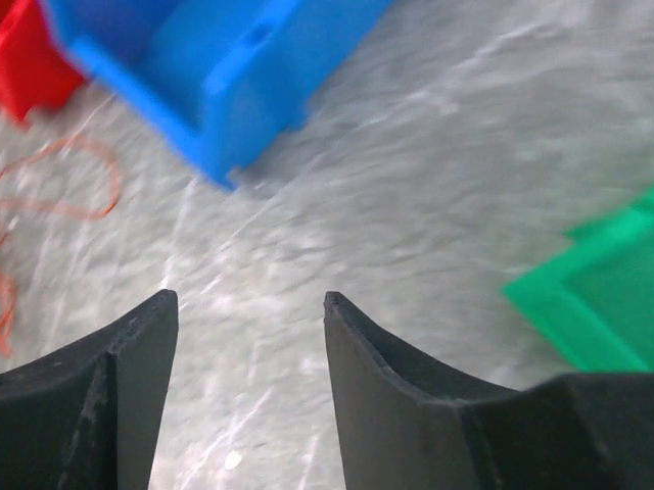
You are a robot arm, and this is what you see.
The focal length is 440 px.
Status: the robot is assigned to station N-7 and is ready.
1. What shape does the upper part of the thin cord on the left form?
A loose, curved loop
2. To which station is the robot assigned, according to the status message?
Station N-7
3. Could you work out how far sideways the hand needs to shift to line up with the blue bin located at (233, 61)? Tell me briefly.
I'd say 0.9 cm to the left.
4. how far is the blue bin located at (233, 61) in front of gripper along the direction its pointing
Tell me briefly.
10.4 cm in the pointing direction.
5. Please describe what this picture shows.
The picture shows two dark gripper fingers above a mottled grey surface, with a blue bin and part of a red object at the upper left, a thin orange cord at the left, and part of a green bin at the right.
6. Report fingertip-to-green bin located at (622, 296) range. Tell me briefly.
It's 22.3 cm.
